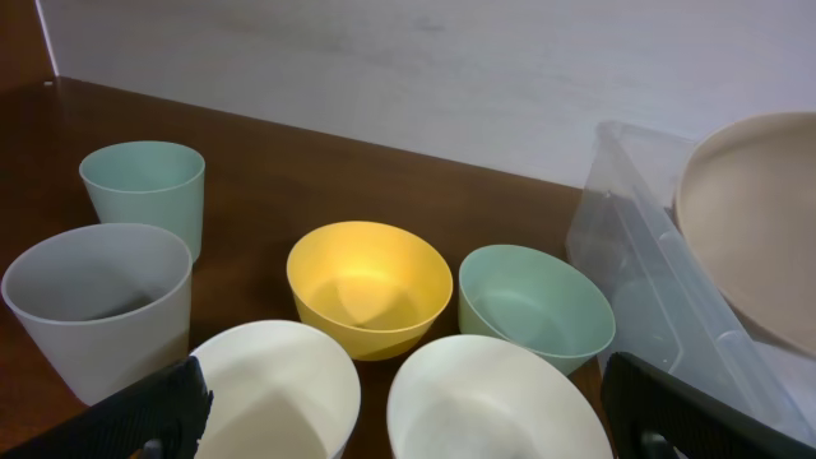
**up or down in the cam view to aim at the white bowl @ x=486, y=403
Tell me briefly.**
Down from the camera's view.

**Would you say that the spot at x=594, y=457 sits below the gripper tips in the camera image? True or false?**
True.

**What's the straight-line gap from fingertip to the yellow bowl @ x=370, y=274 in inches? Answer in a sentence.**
I'd put it at 10.5 in.

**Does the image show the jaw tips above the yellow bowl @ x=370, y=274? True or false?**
False.

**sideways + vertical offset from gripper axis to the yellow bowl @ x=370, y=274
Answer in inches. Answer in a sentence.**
You'd move 1.3 in left and 4.7 in down.

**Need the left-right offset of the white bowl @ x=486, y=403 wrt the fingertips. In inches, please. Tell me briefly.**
From here, 2.0 in right.

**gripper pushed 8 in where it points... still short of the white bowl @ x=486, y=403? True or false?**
False

